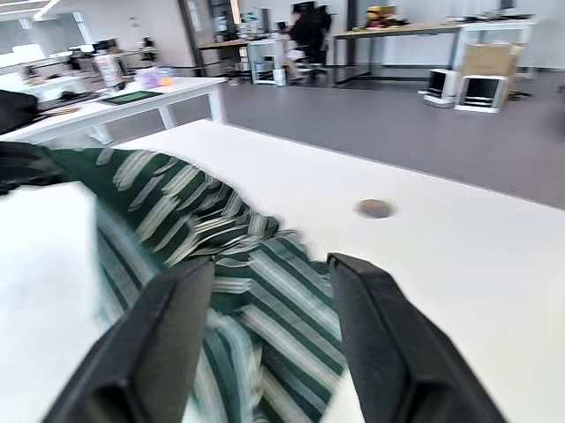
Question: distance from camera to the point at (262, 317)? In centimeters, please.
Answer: ~23 cm.

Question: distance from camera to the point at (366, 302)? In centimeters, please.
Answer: ~7 cm.

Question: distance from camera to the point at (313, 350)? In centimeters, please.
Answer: ~21 cm.

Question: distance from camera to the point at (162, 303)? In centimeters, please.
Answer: ~7 cm.

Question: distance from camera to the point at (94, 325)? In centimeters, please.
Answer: ~26 cm.

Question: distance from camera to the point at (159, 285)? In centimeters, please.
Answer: ~7 cm.

